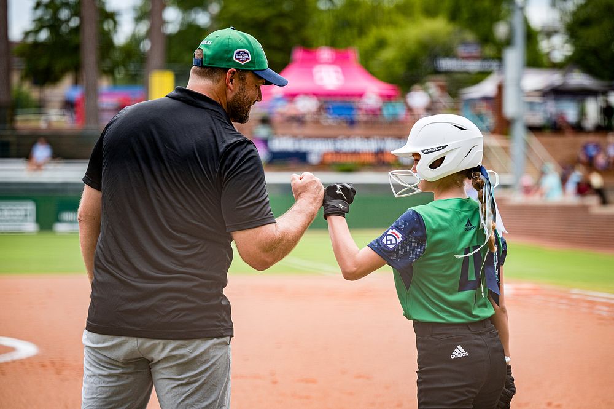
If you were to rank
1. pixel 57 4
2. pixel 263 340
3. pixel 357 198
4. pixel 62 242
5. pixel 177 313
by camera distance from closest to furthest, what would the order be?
pixel 177 313 → pixel 263 340 → pixel 62 242 → pixel 357 198 → pixel 57 4

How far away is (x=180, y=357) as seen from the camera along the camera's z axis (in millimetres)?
2482

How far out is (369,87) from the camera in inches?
1043

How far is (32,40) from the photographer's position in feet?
120

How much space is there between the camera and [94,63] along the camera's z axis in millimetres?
27250

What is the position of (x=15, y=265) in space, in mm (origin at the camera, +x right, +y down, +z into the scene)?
(-5912, 1233, 14328)

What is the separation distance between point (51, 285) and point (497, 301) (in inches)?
399

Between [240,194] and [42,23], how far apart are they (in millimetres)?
36555

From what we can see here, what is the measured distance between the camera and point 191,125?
2523mm

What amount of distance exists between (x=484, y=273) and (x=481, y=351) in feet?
1.00

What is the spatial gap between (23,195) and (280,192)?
24.9 feet

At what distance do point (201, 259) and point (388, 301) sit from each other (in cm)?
786

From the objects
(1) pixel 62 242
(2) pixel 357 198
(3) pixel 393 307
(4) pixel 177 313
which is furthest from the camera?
(2) pixel 357 198

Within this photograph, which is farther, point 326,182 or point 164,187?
point 326,182

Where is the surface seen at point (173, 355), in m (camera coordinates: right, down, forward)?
(-0.47, 0.53, 2.48)

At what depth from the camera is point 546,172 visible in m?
22.3

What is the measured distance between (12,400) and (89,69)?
926 inches

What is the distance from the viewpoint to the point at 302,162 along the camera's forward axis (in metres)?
25.3

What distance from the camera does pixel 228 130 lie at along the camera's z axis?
2553 mm

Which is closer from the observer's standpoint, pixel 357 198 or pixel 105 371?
pixel 105 371

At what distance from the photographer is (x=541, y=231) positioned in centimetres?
1978

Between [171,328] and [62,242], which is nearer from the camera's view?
[171,328]

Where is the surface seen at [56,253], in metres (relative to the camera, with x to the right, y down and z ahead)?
(-5.83, 1.14, 16.45)
